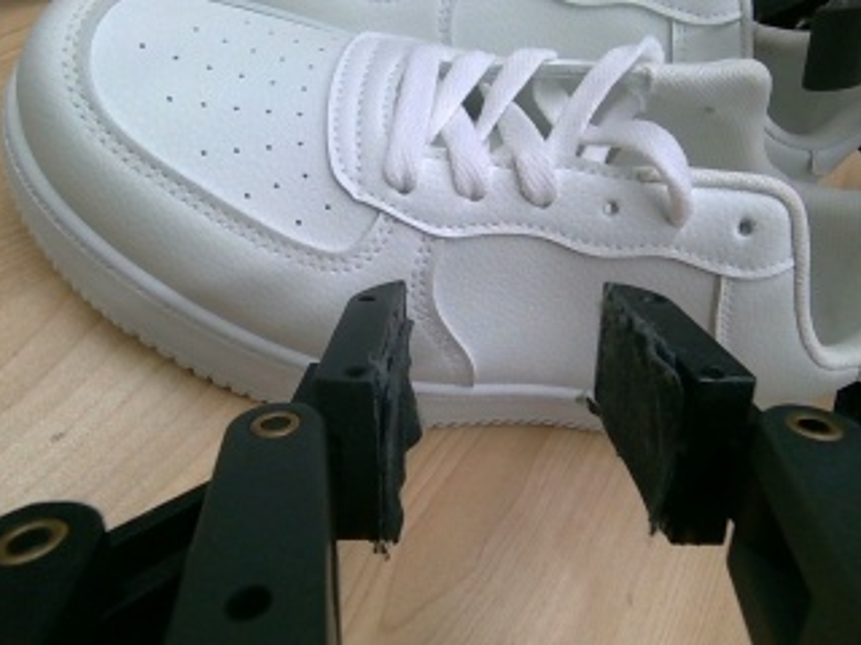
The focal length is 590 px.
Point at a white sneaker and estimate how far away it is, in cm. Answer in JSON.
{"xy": [259, 170], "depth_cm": 13.7}
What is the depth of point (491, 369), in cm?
15.9
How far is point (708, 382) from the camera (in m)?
0.07
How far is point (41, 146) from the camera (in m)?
0.13
